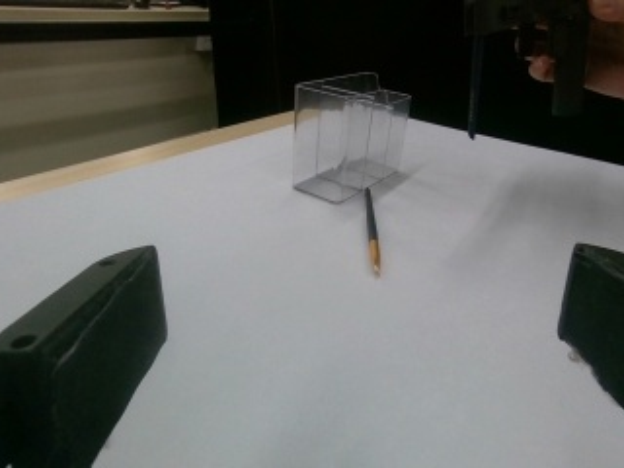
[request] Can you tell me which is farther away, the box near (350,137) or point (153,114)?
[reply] point (153,114)
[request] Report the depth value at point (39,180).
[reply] 460 millimeters
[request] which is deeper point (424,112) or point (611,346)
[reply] point (424,112)
